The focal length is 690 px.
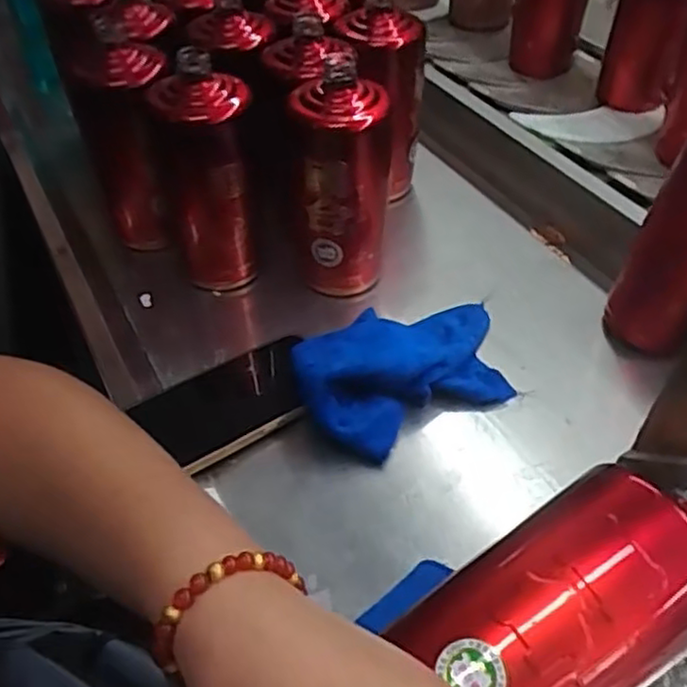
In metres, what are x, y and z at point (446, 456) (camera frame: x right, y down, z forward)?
(0.075, 0.081, 0.500)

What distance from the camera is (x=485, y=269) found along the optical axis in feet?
2.128

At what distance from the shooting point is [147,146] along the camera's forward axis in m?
0.566

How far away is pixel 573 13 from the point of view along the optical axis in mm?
781

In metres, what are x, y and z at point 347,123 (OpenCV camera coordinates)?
(0.003, -0.160, 0.501)

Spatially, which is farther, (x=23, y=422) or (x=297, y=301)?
(x=297, y=301)

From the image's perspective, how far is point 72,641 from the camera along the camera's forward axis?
0.433m

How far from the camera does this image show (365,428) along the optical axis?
1.602ft

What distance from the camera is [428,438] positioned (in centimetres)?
51.2

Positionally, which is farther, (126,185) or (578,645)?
(126,185)

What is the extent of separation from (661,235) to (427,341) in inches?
7.80

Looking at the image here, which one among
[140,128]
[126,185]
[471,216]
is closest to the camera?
[140,128]

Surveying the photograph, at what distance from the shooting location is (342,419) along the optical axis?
483 millimetres

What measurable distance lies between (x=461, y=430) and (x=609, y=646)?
0.808 feet

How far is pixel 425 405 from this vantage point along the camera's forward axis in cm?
52.8

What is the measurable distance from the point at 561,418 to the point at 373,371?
0.150 m

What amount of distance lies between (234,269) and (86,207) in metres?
0.199

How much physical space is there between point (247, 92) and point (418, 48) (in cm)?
16.8

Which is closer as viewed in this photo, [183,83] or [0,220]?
[183,83]

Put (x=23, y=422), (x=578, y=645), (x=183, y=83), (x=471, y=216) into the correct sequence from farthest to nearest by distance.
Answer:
(x=471, y=216), (x=183, y=83), (x=23, y=422), (x=578, y=645)

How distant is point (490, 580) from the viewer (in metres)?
0.308

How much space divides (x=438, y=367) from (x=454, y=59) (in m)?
0.494

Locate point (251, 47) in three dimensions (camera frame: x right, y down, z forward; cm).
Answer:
(-7.8, -25.2, 58.8)
